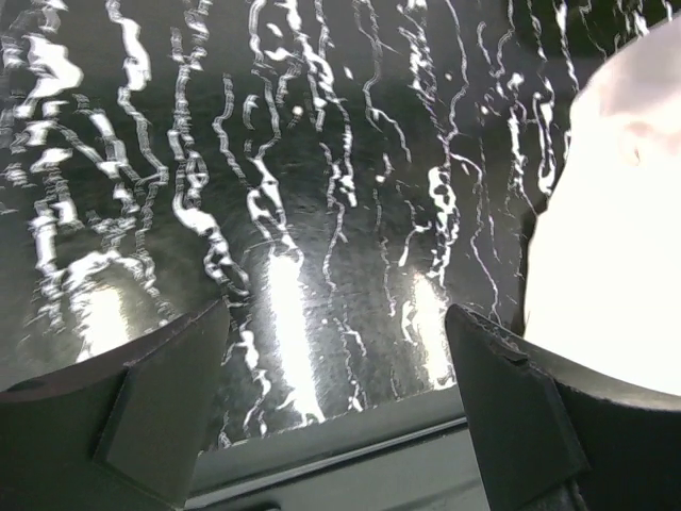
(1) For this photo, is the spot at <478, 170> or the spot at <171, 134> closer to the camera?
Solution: The spot at <171, 134>
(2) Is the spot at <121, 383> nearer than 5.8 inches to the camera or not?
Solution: Yep
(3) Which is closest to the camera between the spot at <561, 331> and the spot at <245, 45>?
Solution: The spot at <245, 45>
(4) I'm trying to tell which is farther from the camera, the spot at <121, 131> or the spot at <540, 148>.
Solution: The spot at <540, 148>
